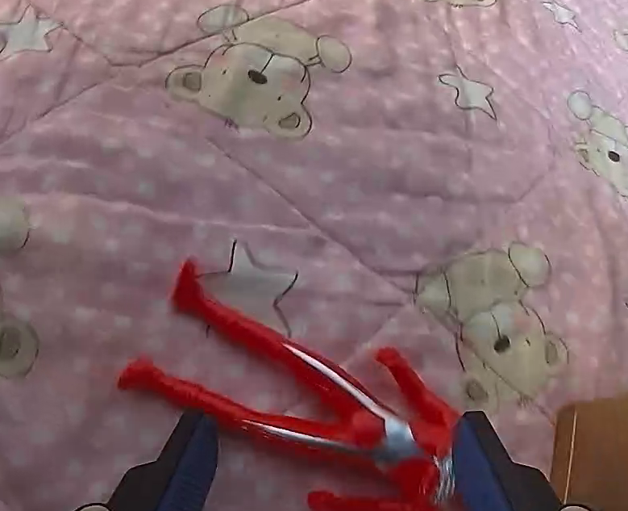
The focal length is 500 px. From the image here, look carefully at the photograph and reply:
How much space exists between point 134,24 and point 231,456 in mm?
150

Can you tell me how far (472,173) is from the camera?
18.0 cm

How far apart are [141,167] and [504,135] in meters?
0.14

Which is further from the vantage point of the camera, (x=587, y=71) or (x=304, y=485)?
(x=587, y=71)

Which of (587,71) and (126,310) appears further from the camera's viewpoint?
(587,71)

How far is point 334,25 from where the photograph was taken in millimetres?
186

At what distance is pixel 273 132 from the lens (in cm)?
16.0

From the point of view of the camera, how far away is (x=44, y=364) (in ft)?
0.38

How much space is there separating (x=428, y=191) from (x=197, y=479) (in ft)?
0.40

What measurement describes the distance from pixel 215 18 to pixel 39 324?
126 millimetres

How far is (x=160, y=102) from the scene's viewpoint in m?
0.15

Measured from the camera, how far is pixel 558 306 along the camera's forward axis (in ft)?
0.56

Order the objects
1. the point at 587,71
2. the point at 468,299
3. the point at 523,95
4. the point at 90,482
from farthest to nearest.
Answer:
the point at 587,71 → the point at 523,95 → the point at 468,299 → the point at 90,482

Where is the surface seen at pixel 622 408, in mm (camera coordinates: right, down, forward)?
(97, 47, 129)

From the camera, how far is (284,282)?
0.470 ft

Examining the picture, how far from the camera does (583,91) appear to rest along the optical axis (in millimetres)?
227

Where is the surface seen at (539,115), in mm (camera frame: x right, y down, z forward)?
(103, -66, 206)

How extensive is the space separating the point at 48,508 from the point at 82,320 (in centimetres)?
5.2

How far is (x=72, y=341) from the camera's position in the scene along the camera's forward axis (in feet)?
0.39

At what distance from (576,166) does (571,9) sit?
0.14m

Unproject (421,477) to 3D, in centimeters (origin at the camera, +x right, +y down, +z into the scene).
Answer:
(3.0, 6.2, 12.6)

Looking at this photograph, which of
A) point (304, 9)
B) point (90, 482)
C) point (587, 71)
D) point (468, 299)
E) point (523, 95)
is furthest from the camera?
point (587, 71)
